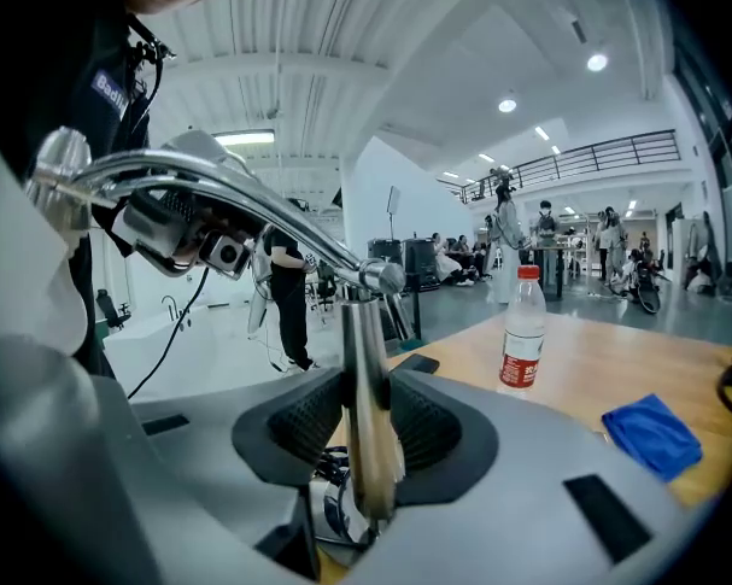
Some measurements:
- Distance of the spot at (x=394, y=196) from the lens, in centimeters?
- Approximately 258.0 cm.
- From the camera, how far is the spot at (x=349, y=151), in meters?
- Approximately 2.298 m.
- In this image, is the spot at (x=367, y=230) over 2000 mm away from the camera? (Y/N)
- Y.
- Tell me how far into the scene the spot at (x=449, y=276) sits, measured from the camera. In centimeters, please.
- Approximately 356.1 cm.
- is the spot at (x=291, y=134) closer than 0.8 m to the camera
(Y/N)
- N.
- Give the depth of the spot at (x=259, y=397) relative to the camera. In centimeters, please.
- Approximately 6.1 cm.
